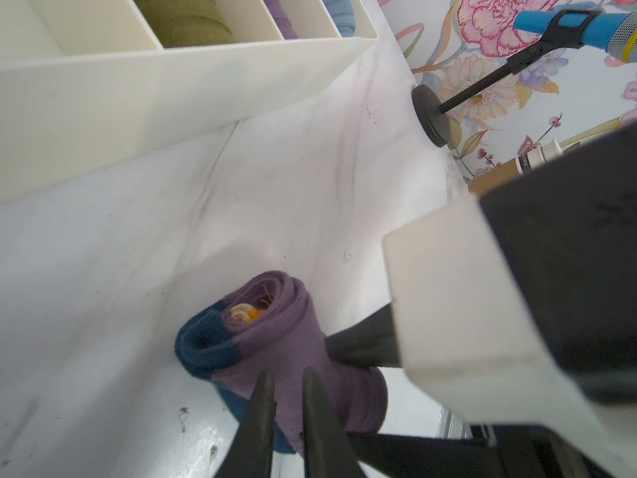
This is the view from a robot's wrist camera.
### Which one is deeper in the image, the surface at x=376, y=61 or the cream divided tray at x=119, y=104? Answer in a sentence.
Ranking the cream divided tray at x=119, y=104 and the surface at x=376, y=61 by depth, the farther comes out as the surface at x=376, y=61.

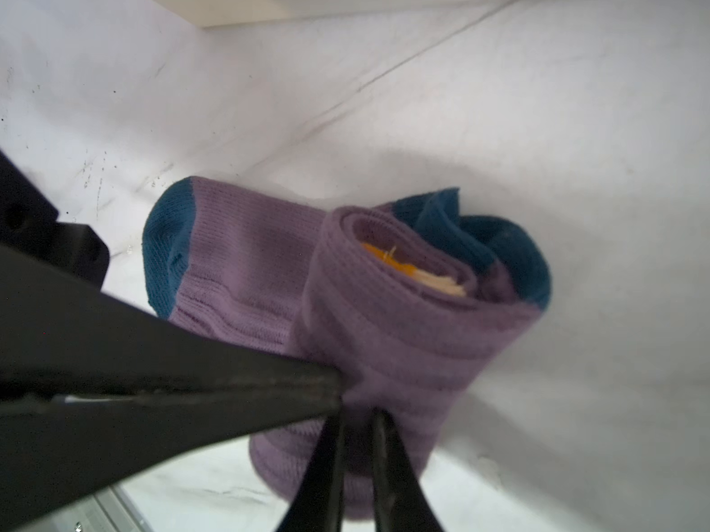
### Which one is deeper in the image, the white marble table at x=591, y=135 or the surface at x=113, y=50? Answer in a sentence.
Ranking the surface at x=113, y=50 and the white marble table at x=591, y=135 by depth, the farther comes out as the surface at x=113, y=50.

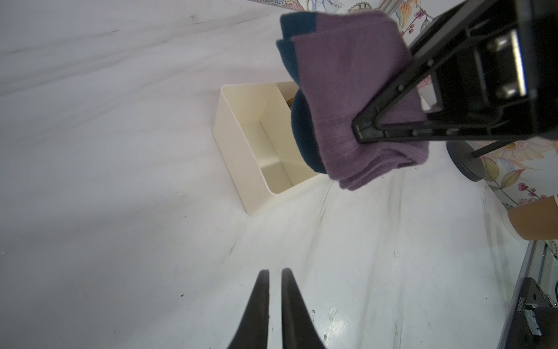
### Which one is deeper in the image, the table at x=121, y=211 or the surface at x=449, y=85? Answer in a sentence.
Ranking the surface at x=449, y=85 and the table at x=121, y=211 by depth, the farther comes out as the table at x=121, y=211.

